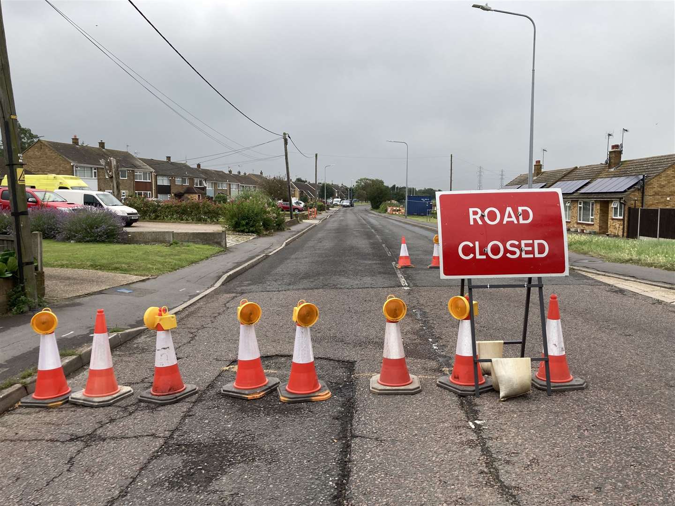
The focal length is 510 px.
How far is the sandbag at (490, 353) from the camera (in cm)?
489.8
